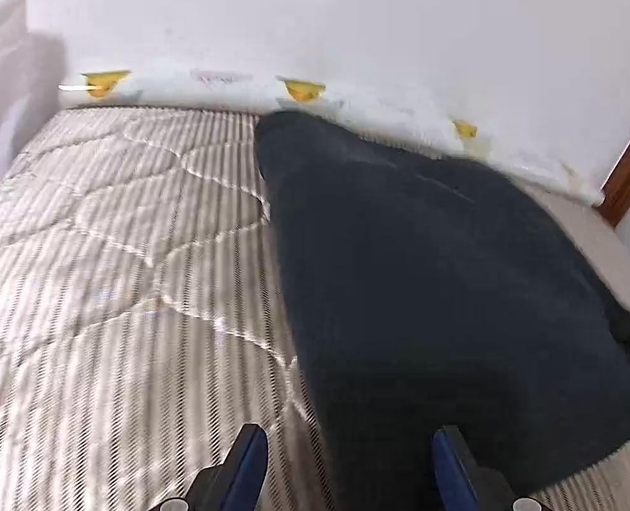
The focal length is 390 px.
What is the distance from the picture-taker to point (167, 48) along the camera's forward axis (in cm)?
42.4

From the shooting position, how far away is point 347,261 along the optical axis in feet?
0.631

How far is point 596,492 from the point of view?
0.545 feet

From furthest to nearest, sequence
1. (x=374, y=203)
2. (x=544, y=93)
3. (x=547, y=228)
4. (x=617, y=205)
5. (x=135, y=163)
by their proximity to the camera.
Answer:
(x=617, y=205) > (x=544, y=93) > (x=135, y=163) > (x=547, y=228) > (x=374, y=203)

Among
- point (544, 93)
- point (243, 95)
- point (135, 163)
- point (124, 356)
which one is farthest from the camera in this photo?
point (544, 93)

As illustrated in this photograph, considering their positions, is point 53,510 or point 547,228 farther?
point 547,228

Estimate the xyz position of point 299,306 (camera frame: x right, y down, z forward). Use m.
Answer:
(-0.007, 0.023, 0.180)

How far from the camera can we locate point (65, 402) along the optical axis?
0.489 ft

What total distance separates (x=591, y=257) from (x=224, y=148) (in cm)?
48.5

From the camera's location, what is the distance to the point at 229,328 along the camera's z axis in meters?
0.208

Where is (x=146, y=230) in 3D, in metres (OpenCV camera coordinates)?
(-0.117, -0.021, 0.254)

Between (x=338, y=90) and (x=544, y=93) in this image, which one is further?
(x=544, y=93)

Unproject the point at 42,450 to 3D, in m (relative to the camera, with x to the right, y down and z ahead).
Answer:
(-0.127, 0.079, 0.127)

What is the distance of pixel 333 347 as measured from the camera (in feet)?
0.515

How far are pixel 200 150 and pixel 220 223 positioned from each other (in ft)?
0.404

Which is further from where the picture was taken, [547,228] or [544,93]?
[544,93]

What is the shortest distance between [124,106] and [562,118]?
68.4 cm

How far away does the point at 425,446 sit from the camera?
0.126 metres

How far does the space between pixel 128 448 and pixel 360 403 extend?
104 millimetres

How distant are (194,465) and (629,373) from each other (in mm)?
249

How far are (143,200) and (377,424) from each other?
24.0 centimetres

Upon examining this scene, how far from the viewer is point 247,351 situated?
0.199m

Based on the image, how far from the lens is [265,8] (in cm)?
41.8
